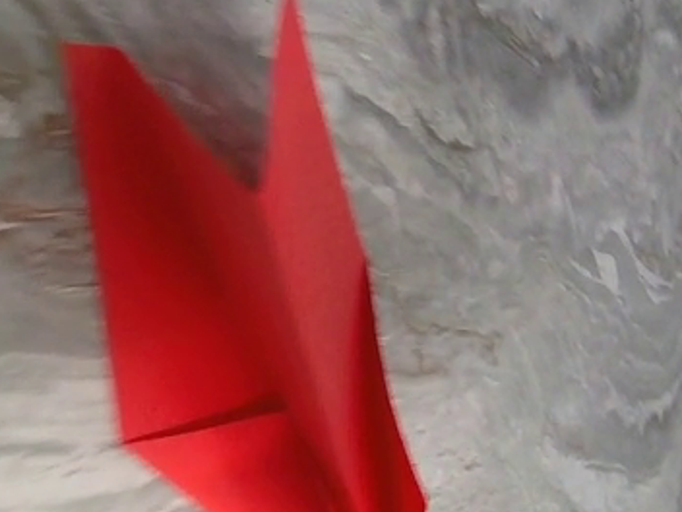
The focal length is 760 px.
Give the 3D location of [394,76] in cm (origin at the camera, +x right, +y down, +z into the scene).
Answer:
(1.8, -6.3, 27.9)

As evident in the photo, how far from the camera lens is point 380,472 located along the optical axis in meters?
0.229

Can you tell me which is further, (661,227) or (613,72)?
(661,227)

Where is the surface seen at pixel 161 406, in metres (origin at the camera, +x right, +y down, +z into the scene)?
(-0.044, 0.037, 0.183)

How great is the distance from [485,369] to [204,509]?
5.97 inches

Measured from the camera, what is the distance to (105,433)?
17.0cm

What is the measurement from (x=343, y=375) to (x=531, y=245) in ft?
0.517

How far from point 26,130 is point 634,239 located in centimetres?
37.3

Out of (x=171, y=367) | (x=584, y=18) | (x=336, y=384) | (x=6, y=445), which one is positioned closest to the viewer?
(x=6, y=445)

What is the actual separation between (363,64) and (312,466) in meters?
0.134

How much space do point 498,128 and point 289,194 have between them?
0.508 feet

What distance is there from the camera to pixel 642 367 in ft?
1.465

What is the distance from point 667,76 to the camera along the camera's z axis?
52.1 centimetres

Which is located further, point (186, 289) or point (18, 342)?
point (186, 289)

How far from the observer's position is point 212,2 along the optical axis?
8.36 inches

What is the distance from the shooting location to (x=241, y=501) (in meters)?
0.199

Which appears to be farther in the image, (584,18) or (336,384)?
(584,18)

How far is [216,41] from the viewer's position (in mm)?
212

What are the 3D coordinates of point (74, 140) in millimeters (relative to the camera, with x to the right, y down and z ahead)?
(-62, -27, 174)

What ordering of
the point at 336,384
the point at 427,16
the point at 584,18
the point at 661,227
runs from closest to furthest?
the point at 336,384 < the point at 427,16 < the point at 584,18 < the point at 661,227

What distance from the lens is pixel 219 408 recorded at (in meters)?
0.197

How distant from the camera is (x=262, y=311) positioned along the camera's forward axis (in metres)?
0.202

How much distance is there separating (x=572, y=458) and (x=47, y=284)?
28.2 centimetres
